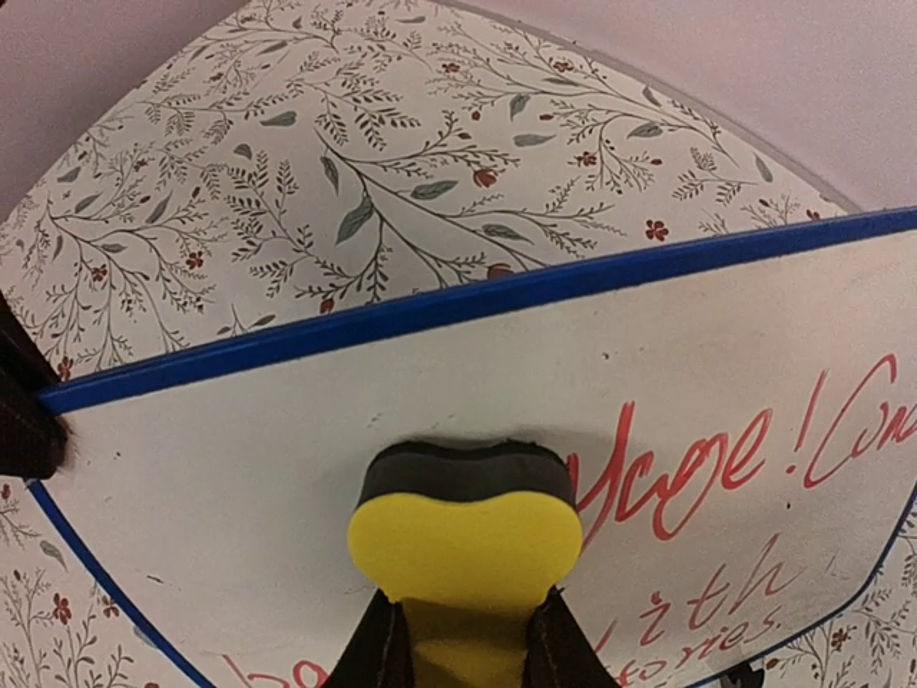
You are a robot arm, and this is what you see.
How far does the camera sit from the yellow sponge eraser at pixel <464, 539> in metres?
Approx. 0.072 metres.
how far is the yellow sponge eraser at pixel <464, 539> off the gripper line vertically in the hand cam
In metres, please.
Up: 0.028 metres.
